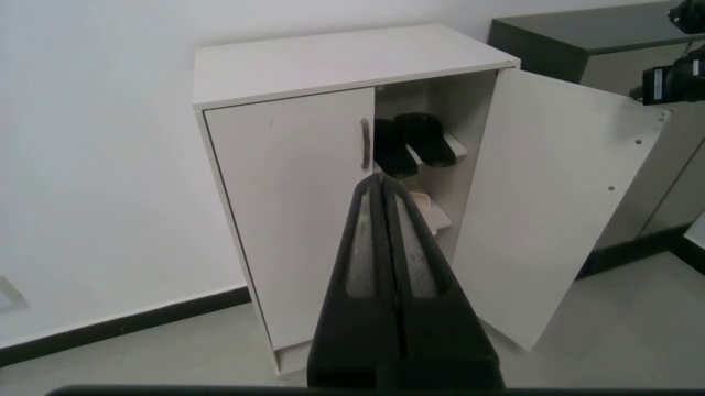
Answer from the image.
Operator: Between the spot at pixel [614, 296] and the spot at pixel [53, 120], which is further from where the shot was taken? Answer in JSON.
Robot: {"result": "spot at pixel [614, 296]"}
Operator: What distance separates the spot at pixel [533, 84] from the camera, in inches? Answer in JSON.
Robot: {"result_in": 20.3}
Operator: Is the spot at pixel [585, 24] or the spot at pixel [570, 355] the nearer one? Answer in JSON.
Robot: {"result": "spot at pixel [585, 24]"}
